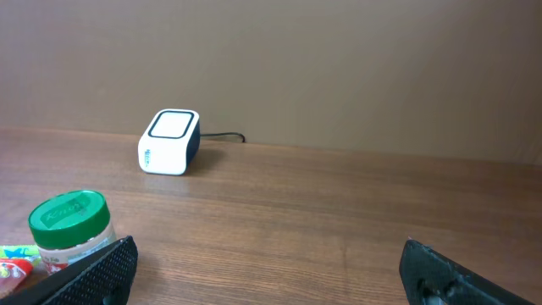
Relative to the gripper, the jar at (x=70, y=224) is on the left.
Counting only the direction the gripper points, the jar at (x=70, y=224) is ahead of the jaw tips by 12.7 cm.
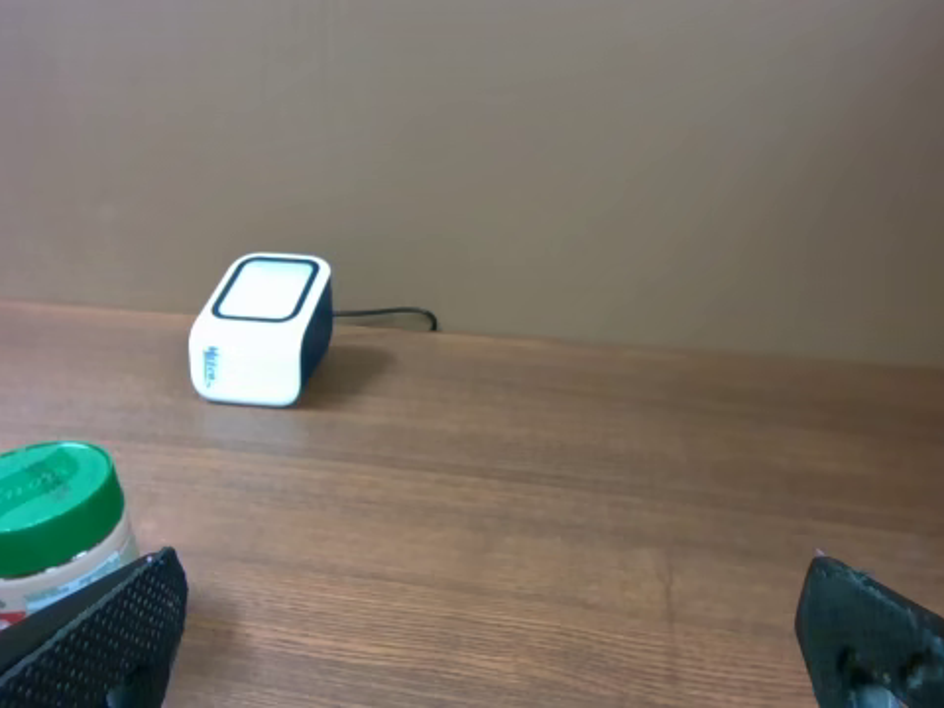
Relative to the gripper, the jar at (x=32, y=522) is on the left.
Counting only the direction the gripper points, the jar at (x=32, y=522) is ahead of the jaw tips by 12.7 cm.
